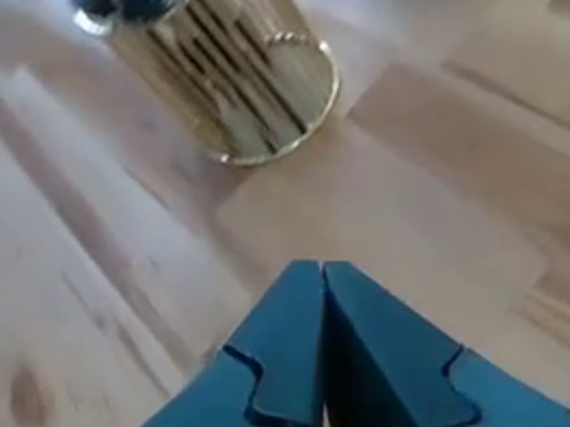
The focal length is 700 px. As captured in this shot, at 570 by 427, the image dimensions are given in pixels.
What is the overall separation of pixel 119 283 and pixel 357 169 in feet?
0.421

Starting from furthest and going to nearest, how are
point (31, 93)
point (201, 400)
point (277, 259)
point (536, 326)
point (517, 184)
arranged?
point (31, 93)
point (277, 259)
point (517, 184)
point (536, 326)
point (201, 400)

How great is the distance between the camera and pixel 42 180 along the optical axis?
408 millimetres

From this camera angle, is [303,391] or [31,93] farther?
[31,93]

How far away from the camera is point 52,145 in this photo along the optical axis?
0.420m

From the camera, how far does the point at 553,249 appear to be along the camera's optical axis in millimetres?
259

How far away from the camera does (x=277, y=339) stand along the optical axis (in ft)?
0.258

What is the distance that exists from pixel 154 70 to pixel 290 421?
0.243m

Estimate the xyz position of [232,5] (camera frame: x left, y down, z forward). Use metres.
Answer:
(0.021, -0.081, 0.270)

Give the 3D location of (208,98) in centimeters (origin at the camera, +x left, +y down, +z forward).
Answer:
(3.3, -5.0, 30.0)

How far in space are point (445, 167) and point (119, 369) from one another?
0.169 meters

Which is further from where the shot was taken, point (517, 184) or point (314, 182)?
point (314, 182)

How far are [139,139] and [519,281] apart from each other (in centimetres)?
21.9

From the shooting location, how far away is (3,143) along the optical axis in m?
0.444

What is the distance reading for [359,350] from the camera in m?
0.081

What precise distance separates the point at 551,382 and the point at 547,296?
3.0cm

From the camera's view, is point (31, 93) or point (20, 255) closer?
point (20, 255)

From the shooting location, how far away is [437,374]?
0.235ft

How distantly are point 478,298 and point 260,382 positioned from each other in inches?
8.20

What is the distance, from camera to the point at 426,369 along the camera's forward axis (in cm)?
7.3

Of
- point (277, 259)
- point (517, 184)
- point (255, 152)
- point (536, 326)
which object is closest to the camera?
point (536, 326)

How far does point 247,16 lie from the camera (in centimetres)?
27.9

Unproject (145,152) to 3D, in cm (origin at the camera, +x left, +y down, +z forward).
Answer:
(7.6, -3.4, 37.9)
